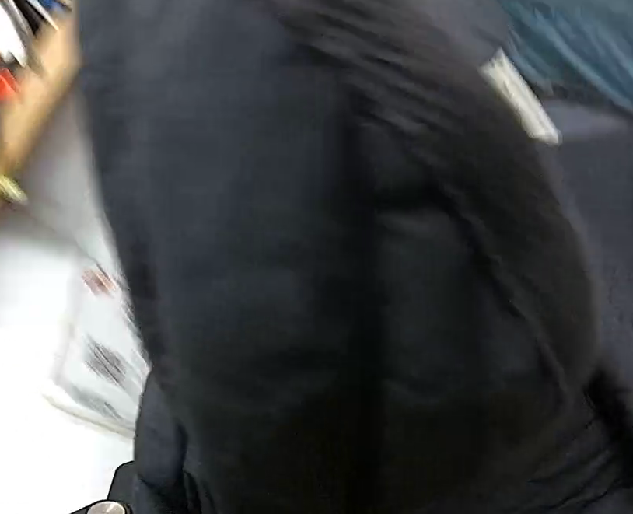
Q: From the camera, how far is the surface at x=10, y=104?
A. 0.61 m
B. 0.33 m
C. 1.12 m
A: C
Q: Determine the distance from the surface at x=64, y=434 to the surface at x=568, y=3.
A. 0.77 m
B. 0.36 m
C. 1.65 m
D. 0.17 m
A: C
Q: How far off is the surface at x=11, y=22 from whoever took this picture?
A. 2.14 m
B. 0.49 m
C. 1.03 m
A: C
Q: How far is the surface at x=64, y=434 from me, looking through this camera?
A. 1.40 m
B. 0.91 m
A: B
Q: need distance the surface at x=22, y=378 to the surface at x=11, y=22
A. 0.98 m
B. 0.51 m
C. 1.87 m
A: A
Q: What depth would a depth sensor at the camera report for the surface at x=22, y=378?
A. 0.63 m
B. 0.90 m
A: B
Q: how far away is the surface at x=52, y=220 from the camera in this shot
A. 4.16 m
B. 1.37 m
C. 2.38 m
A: B
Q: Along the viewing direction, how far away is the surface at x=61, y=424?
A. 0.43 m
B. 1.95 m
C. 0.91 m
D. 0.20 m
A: C
